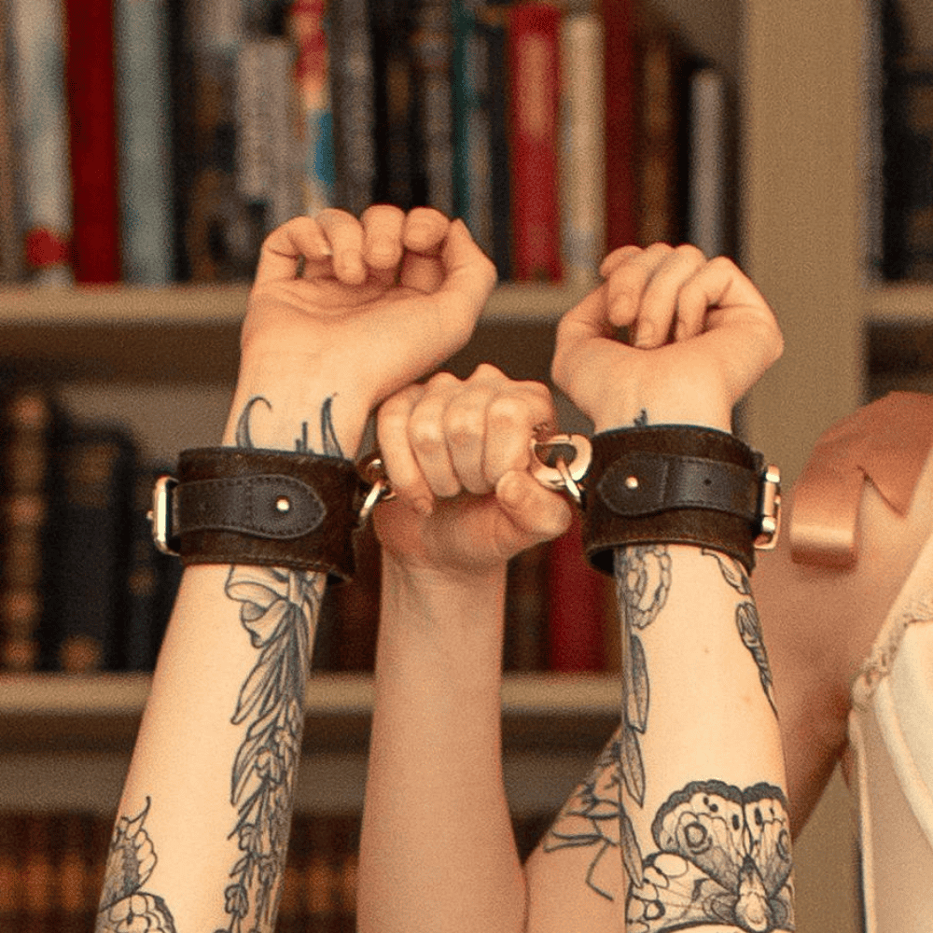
Prompt: Depth of the red book at (576,606) from the viewer, in feet?
Response: About 6.4 ft

Prompt: Estimate the camera's range to the book at (581,148). Give it in feet.
Response: About 6.3 ft

Prompt: What is the distance between the camera and point (828,131), in feet?
Response: About 6.1 ft

Prompt: Tell me how far into the scene point (585,187) sits, measured from the camera. Give it in feet.
Response: About 6.3 ft

Prompt: Point (231,272) is how far from the camera, in feet?
Response: About 6.4 ft

Prompt: Determine the distance from the book at (581,148) to the red book at (576,606). Give it in feet.
Response: About 1.2 ft

Prompt: distance from camera to point (719,7), in feet?
Response: About 6.8 ft

